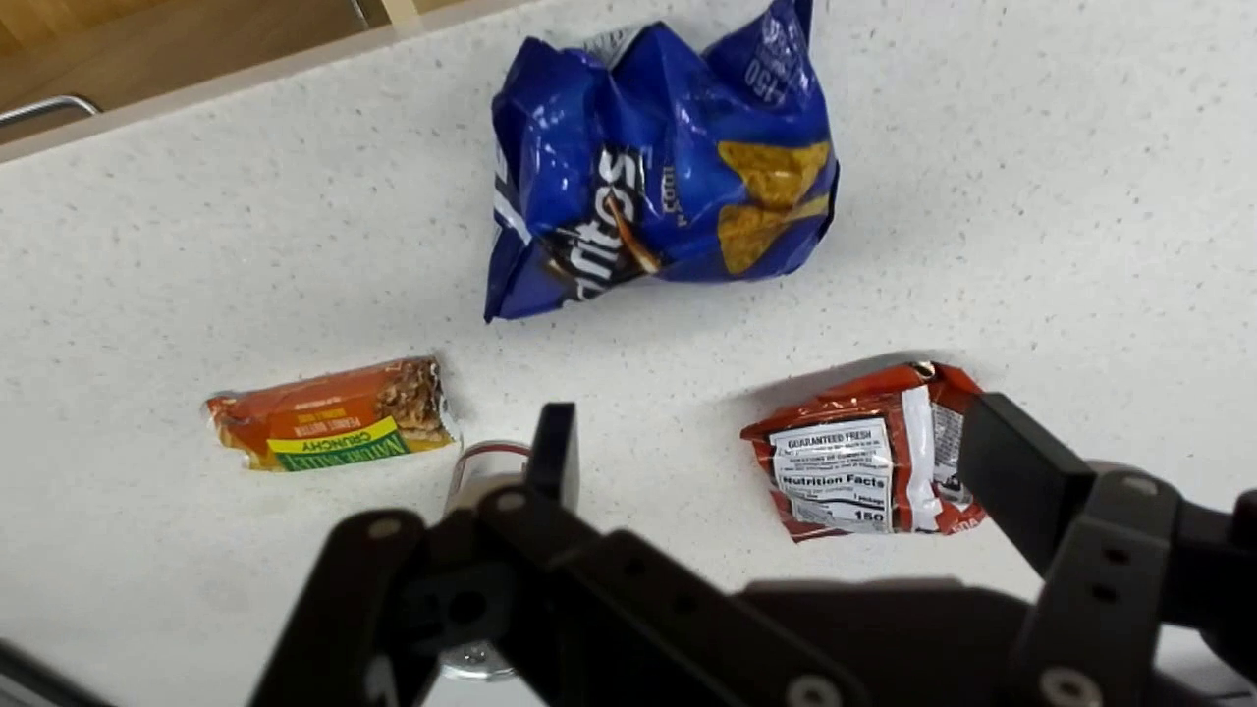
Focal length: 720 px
Input: Would you mind estimating how wide the orange granola bar is?
Output: about 1.7 inches
Input: What is the maximum extent of the orange granola bar?
Output: about 4.5 inches
Input: Depth of the orange granola bar from the viewer?
Output: about 13.1 inches
Input: distance the orange granola bar at (324, 417) and the red chip bag at (835, 471)
Output: about 9.3 inches
